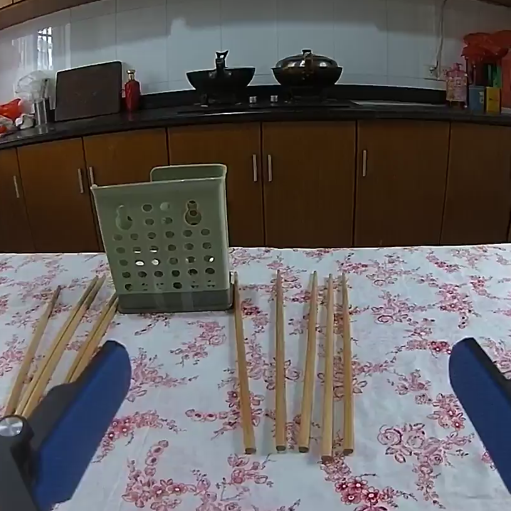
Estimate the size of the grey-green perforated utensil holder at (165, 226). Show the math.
Actual size ≈ 15.5 cm
Edges: (158, 167), (165, 311)
Size in the image = √((165 − 158)² + (311 − 167)²) = 144 px
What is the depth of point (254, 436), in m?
0.243
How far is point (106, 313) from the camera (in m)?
0.375
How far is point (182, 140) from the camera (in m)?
1.450
